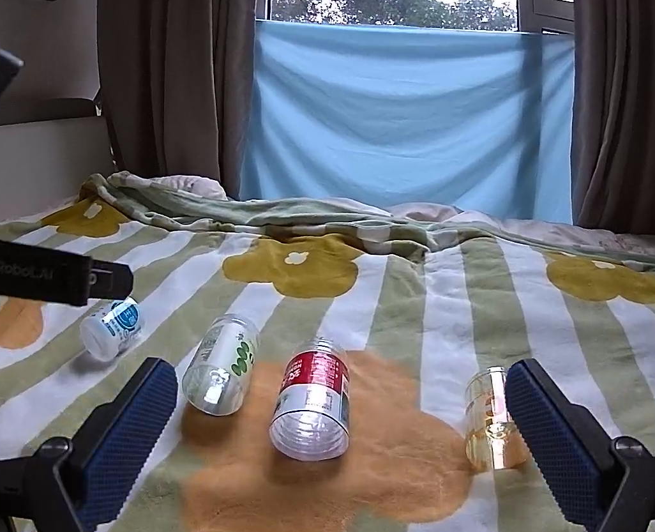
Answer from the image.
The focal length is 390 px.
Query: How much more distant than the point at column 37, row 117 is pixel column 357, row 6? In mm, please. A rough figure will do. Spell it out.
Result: one hundred seventy-four millimetres
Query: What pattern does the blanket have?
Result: It has green and white stripes with large yellow and orange flowers.
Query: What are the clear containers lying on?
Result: They are lying on a patterned blanket that looks spread over a bed.
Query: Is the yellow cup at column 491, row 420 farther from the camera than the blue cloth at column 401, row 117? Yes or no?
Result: no
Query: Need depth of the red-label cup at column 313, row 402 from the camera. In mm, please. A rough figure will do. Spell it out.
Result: three hundred eight millimetres
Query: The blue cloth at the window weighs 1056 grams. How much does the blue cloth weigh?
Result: 1056 grams
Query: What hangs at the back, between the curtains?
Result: A light blue cloth
